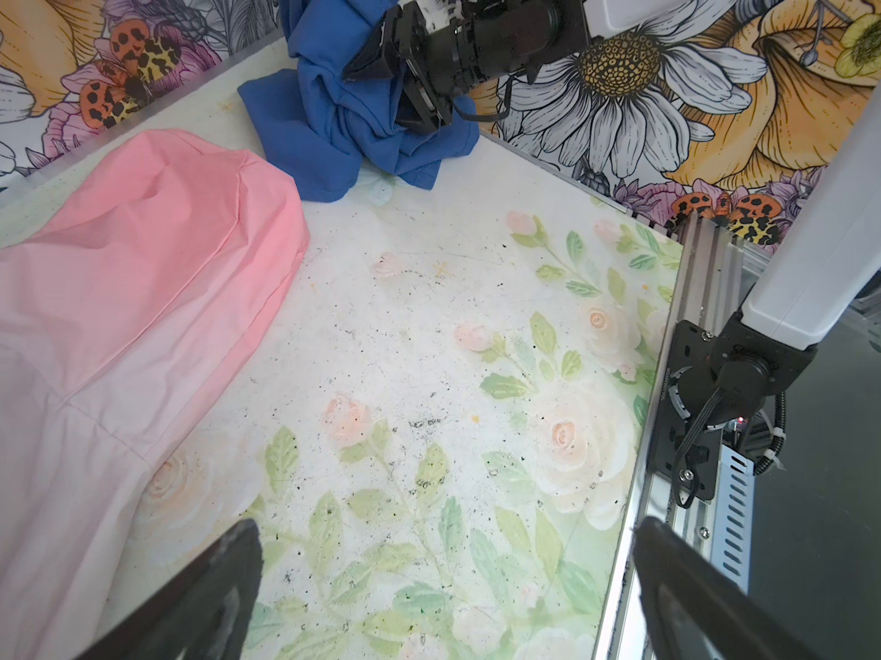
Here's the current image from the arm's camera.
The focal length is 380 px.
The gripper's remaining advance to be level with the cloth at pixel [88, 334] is 0.221 m.
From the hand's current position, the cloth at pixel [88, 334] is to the left.
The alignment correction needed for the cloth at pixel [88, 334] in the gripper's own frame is 0.298 m left and 0.059 m down.
